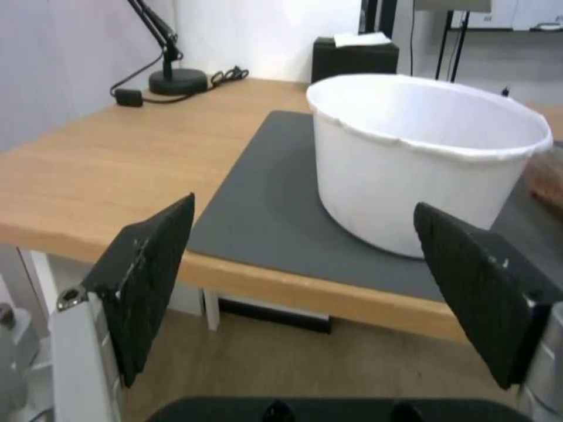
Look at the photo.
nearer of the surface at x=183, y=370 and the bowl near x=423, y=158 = bowl near x=423, y=158
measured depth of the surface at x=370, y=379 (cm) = 104.8
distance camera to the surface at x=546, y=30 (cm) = 229.4
